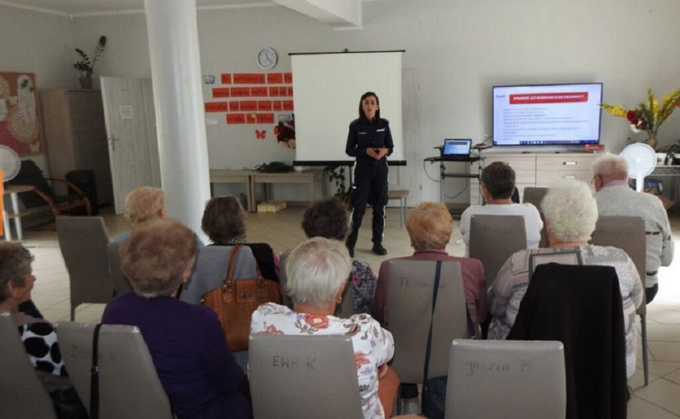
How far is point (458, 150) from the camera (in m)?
7.441
